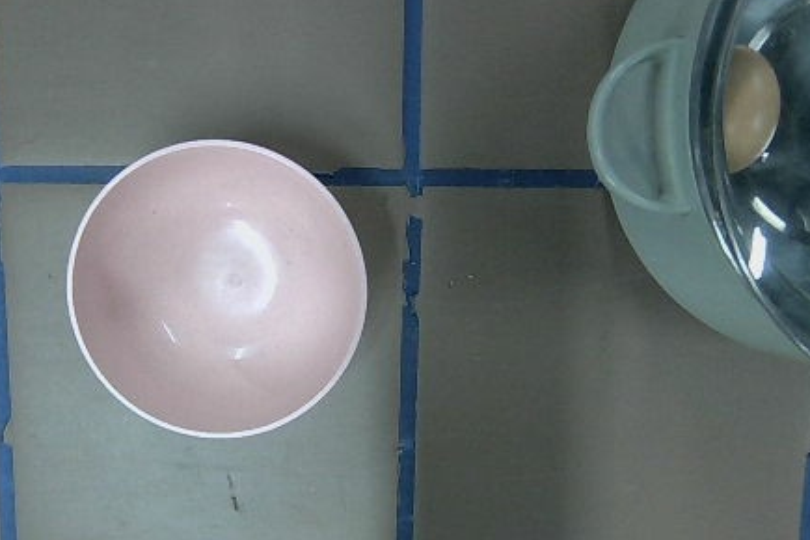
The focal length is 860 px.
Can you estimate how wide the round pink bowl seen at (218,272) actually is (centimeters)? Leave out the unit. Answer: 14.8
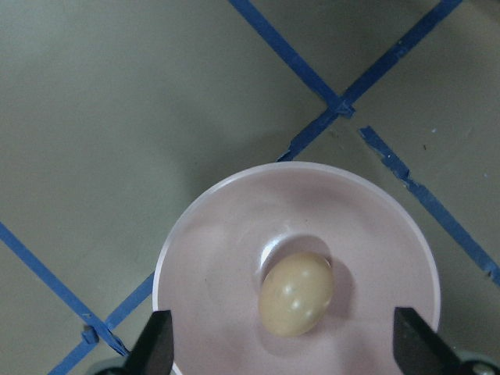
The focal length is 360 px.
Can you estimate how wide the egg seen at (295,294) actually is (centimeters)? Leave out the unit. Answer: 4.6
